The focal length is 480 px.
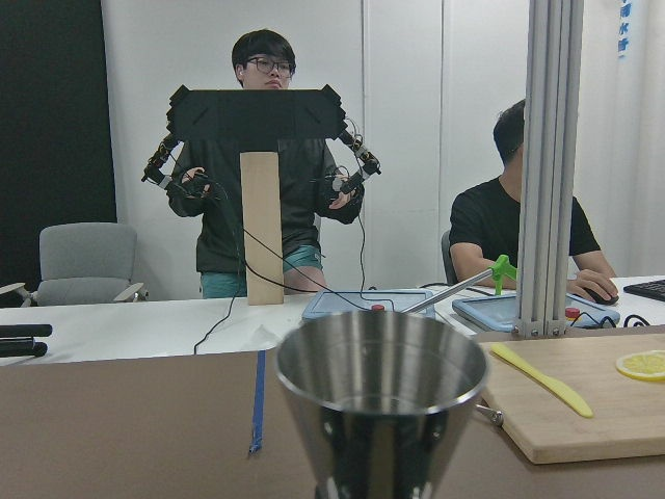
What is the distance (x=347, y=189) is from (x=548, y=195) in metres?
0.74

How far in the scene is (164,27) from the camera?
7.531 feet

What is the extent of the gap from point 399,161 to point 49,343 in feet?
6.41

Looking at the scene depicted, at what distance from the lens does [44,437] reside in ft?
1.51

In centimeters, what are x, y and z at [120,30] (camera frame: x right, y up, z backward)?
(-100.1, 104.1, -226.3)

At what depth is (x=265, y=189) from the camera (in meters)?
1.23

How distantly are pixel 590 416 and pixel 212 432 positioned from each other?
35.2cm

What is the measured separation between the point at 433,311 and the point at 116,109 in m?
1.94

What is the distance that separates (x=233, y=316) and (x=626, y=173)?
87.74 inches

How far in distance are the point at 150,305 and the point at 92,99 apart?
137.8cm

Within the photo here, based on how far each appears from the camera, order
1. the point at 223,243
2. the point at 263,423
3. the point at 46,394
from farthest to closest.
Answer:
1. the point at 223,243
2. the point at 46,394
3. the point at 263,423

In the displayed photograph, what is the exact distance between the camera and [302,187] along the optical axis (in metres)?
1.62

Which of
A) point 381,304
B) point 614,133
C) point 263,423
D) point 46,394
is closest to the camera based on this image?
point 263,423

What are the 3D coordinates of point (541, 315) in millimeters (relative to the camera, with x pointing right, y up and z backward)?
(293, -89, -677)

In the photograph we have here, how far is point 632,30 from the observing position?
2.32 meters

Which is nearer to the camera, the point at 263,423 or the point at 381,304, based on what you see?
the point at 263,423

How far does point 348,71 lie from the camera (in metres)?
2.47

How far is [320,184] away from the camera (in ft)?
5.32

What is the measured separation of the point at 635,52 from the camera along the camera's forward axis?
2.34 meters

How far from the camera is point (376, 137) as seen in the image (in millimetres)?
2546

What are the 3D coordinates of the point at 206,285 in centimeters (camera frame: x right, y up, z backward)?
(-42.6, -11.1, -162.4)

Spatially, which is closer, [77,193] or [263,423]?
[263,423]

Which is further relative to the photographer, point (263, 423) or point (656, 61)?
point (656, 61)
